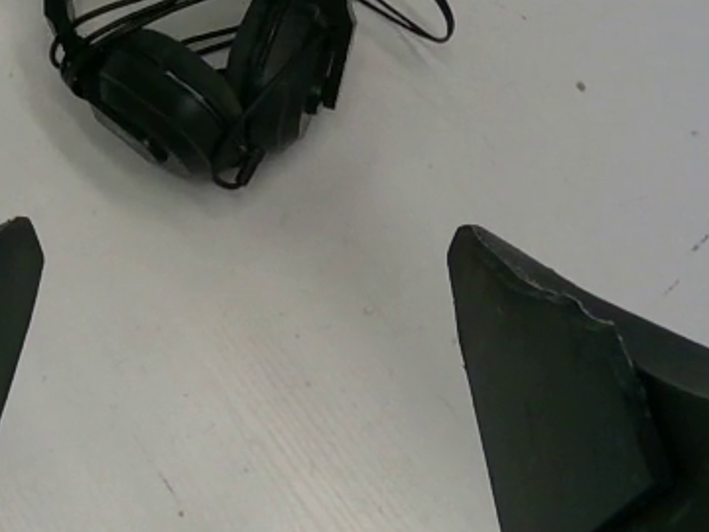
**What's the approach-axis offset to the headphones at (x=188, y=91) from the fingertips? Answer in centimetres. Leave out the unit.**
17.3

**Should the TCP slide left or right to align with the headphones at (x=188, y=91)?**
left

